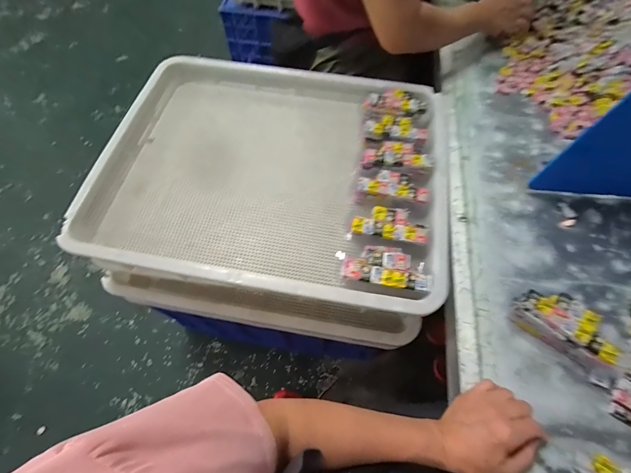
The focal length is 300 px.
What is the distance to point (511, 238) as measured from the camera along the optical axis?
515mm

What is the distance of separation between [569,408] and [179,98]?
2.877 feet

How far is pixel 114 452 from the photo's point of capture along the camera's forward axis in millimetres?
190

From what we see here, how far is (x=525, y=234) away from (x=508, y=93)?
352mm

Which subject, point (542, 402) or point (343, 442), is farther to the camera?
point (542, 402)

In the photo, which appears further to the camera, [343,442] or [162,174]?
[162,174]

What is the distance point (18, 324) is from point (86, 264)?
29.1 cm

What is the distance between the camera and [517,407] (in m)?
0.370

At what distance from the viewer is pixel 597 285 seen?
47.0 cm

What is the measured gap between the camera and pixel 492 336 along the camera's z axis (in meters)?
0.448

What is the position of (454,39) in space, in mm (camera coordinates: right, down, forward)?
(297, -421, 651)

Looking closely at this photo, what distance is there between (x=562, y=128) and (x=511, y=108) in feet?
0.343

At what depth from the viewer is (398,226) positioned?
1.612 feet

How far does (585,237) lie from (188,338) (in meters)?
1.126

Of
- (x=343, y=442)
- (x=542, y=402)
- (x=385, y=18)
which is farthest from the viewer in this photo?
(x=385, y=18)

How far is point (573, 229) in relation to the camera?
0.516 m

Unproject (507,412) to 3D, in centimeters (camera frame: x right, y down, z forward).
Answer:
(22.7, 20.8, 36.0)

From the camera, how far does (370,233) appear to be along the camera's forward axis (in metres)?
0.489

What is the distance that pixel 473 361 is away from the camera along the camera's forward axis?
1.395 feet

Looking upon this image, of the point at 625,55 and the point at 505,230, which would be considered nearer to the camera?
the point at 505,230

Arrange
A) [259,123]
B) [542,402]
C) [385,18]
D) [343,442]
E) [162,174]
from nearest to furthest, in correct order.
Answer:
[343,442]
[542,402]
[385,18]
[162,174]
[259,123]

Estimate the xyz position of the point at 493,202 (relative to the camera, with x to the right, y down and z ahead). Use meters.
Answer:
(0.320, -0.061, 0.548)
